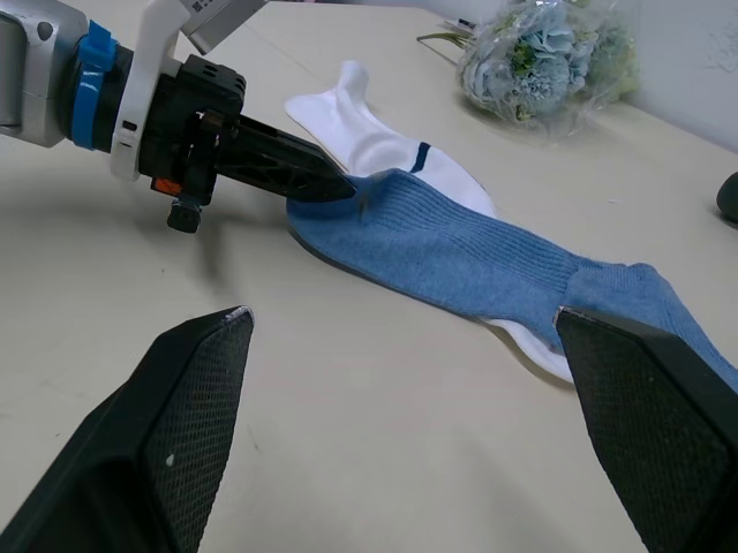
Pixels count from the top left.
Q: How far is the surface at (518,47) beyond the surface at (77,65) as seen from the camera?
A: 213 millimeters
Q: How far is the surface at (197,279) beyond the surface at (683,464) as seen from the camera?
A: 151 millimeters
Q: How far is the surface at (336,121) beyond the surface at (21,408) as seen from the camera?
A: 209 millimeters
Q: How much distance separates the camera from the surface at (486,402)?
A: 191 millimeters
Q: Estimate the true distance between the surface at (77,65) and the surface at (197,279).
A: 102 millimeters
